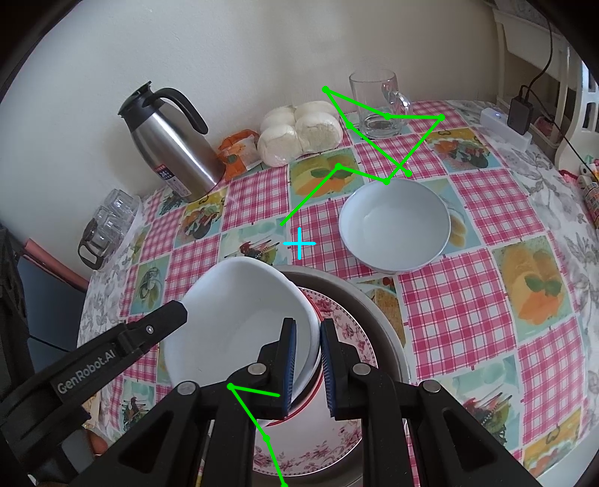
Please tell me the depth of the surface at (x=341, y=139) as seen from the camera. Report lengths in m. ~0.356 m
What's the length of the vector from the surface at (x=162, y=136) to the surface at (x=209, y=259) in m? ~0.253 m
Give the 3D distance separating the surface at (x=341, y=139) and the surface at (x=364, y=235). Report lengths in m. ~0.218 m
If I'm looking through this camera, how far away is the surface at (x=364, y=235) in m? ~0.242 m
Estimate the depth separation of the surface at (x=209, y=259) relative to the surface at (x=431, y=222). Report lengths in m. ~0.141 m
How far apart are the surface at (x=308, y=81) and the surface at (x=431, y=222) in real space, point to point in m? ~0.415 m
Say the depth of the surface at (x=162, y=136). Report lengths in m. ~0.318 m
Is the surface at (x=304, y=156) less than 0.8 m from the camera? yes
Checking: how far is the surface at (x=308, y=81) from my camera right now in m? ~0.383 m
